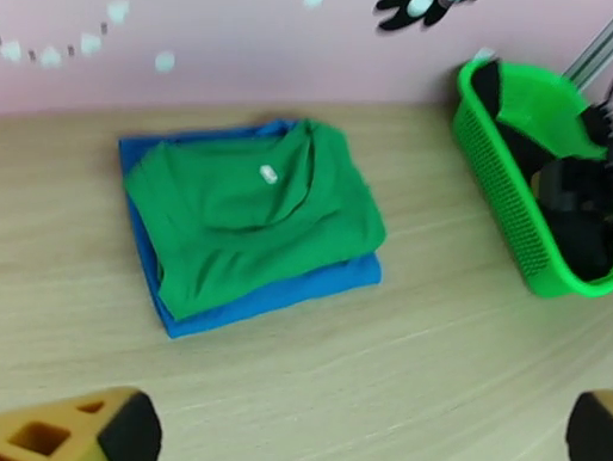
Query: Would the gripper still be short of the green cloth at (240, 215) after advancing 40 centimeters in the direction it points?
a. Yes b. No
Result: b.
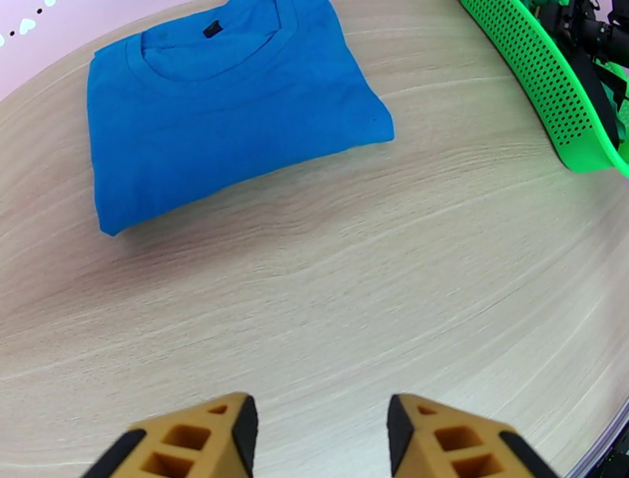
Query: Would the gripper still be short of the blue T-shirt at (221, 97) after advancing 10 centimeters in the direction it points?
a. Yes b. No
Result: a.
